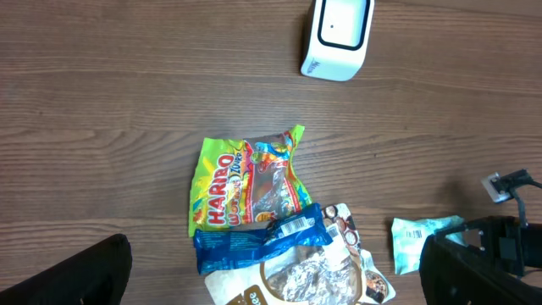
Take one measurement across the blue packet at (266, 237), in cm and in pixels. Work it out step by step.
Physical size ≈ 17.8 cm
Opposite edges: (196, 254), (324, 225)
Size in pixels = √((324 − 196)² + (254 − 225)²) = 131 px
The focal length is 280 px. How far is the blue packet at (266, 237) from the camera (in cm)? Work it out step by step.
Depth = focal length × physical size / size in pixels = 280 × 17.8 / 131 = 38.0 cm
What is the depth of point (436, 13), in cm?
52.8
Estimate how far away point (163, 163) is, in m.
0.395
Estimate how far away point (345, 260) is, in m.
0.389
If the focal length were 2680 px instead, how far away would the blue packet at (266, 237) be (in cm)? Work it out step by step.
Depth = focal length × physical size / size in pixels = 2680 × 17.8 / 131 = 364.2 cm
